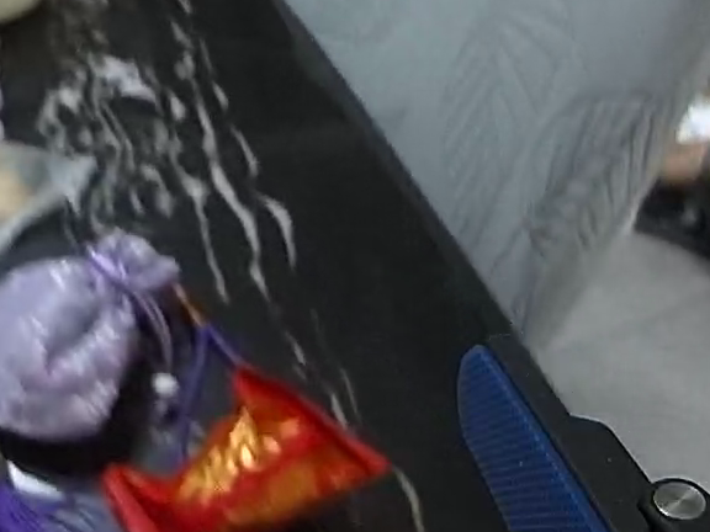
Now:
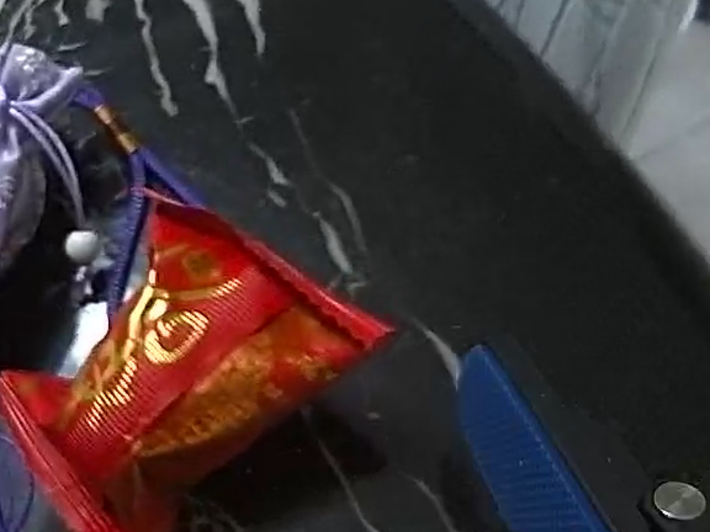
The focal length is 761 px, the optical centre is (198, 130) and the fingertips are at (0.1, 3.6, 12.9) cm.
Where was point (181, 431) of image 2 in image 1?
[260, 511]
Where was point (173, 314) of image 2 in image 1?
[257, 437]
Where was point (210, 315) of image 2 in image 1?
[280, 441]
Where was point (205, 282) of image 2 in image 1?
[276, 420]
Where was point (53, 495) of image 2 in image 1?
out of view
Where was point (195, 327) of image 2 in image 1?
[271, 447]
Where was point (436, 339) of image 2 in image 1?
[403, 478]
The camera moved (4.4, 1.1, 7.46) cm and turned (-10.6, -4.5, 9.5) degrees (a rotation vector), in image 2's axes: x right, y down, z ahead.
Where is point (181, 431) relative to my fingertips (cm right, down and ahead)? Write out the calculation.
In image 1: (260, 511)
Lens distortion: too large to triangulate
Depth ≈ 10.9 cm
Right of the camera ≈ -0.3 cm
Down from the camera ≈ 4.6 cm
Offset = (right, down, depth) − fingertips = (-0.3, 4.6, 10.9) − (0.1, 3.6, 12.9) = (-0.4, 1.0, -2.0) cm
Is that point where the fingertips would close? yes
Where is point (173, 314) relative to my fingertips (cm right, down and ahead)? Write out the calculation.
In image 1: (257, 437)
Lens distortion: large, but it mostly cancels out here
With the camera's turn undone = (257, 437) rotated by (10.6, 4.5, -9.5) degrees = (349, 268)
Disparity in x = 349 − 173 = 176 px
Pixels from centre = 349 − 198 = 151 px
Depth = (focal length × move right − pixels from centre × move ahead) ÷ disparity = (761 × 4.4 − 151 × 7.46) ÷ 176 = (3348.4 − 1126.46) ÷ 176 = 2221.94 ÷ 176 = 12.6 cm
Right of the camera = (x − centre x) × depth ÷ focal length = (173 − 198) × 12.6 ÷ 761 = -0.4 cm
Down from the camera = (y − centre y) × depth ÷ focal length = (314 − 130) × 12.6 ÷ 761 = 3.0 cm
Offset = (right, down, depth) − fingertips = (-0.4, 3.0, 12.6) − (0.1, 3.6, 12.9) = (-0.5, -0.6, -0.3) cm
Is that point where the fingertips would close? yes
